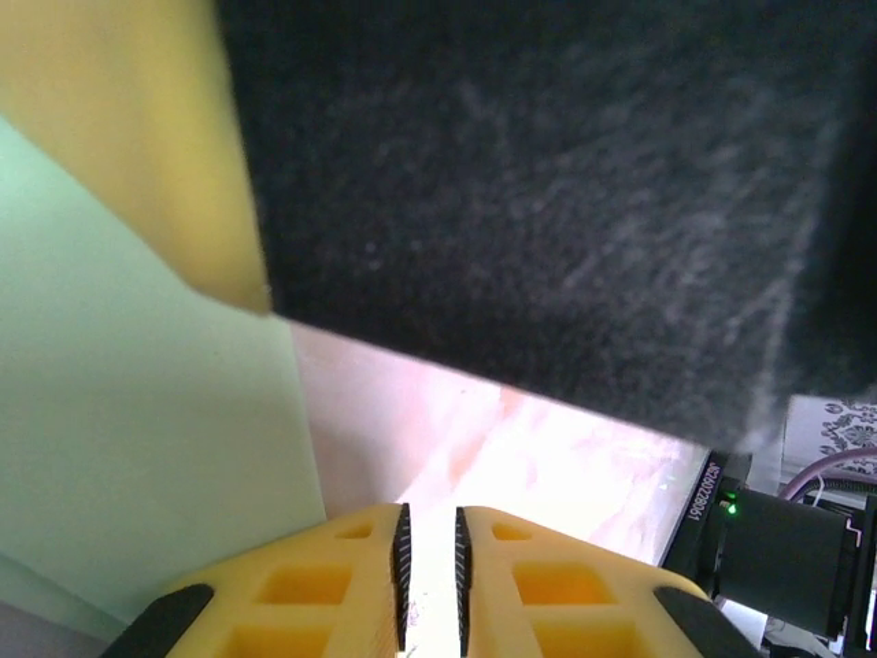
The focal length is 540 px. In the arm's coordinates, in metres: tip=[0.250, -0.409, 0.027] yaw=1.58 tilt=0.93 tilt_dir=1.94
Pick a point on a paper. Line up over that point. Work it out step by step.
Paper: pixel (156, 451)
Spot straight below the gripper: (387, 510)
Error right in the image ≈ -0.040 m
Error up in the image ≈ 0.023 m
Image right, in the arm's axes = (cos(yaw), sin(yaw)) = (cos(1.58), sin(1.58)) = (-0.009, 1.000)
Image up, in the arm's axes = (-sin(yaw), cos(yaw)) = (-1.000, -0.009)
Move = error right × image right + error up × image up = -0.040 × (-0.009, 1.000) + 0.023 × (-1.000, -0.009) = (-0.023, -0.040) m
Goal = tip + move = (0.250, -0.409) + (-0.023, -0.040) = (0.227, -0.449) m
Length of the move = √((-0.023)² + (-0.040)²) = 0.046 m
Already lined up (within 0.02 m)? 0.046 ≥ 0.02, so no
